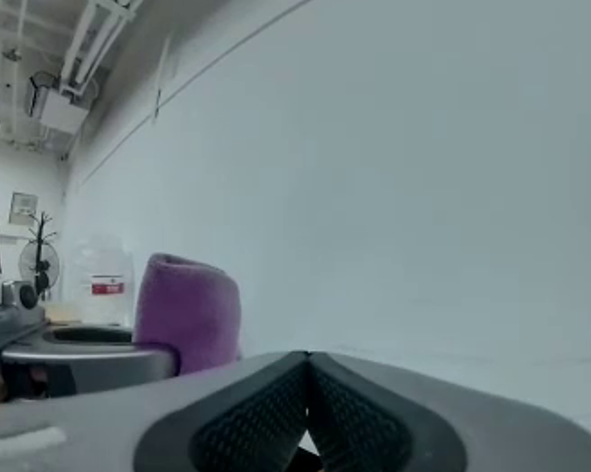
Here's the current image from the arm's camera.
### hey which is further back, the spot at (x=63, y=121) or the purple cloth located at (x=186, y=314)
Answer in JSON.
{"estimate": "spot at (x=63, y=121)"}

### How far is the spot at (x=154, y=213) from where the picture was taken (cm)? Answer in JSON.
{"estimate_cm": 128.2}

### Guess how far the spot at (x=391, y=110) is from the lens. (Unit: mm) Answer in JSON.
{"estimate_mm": 556}

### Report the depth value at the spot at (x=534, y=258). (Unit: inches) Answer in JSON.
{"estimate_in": 14.5}

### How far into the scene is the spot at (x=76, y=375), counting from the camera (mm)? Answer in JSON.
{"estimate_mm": 110}

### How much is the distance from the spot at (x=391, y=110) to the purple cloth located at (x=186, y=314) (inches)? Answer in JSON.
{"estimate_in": 23.3}

